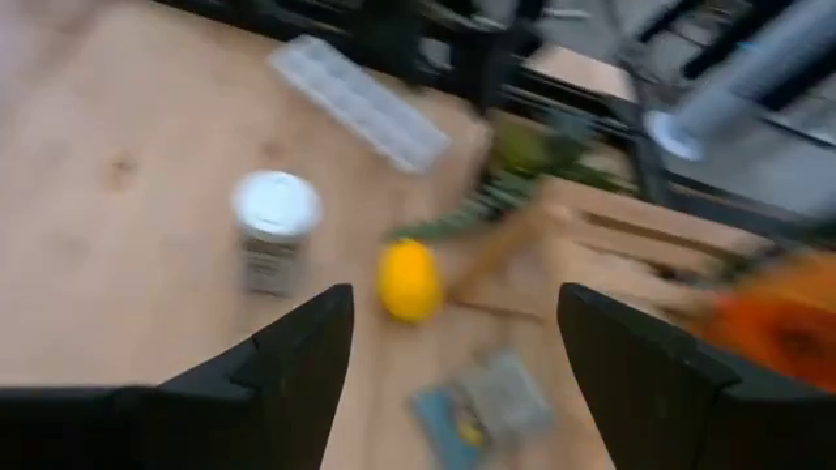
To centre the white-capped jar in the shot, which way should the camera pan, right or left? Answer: left
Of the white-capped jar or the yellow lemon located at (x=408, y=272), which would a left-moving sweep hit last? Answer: the white-capped jar
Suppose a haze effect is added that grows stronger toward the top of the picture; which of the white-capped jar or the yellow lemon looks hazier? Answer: the white-capped jar
